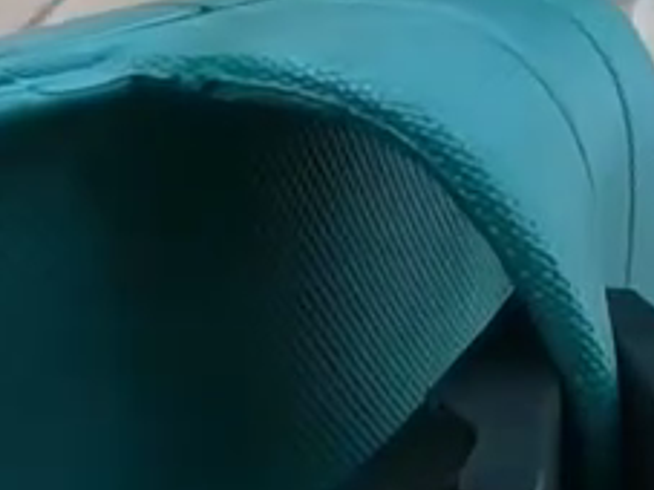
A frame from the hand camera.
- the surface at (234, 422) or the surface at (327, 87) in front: the surface at (327, 87)
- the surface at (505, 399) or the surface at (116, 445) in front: the surface at (505, 399)
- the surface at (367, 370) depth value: 14.3 cm
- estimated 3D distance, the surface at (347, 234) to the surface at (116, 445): 4.5 cm
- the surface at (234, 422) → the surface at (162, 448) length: 1.1 cm
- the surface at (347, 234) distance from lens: 13.7 cm
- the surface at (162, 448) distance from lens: 14.6 cm
